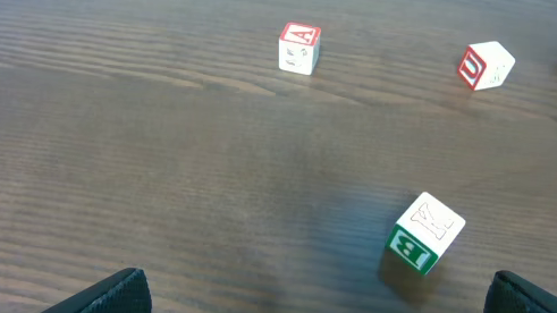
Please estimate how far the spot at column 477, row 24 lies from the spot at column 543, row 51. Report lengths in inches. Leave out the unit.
2.9
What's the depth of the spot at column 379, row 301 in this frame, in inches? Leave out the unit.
8.0
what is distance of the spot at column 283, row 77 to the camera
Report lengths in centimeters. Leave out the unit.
32.3
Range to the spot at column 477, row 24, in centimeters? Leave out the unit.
38.7
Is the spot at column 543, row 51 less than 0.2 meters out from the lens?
No.
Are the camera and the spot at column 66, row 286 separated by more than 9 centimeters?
Yes.
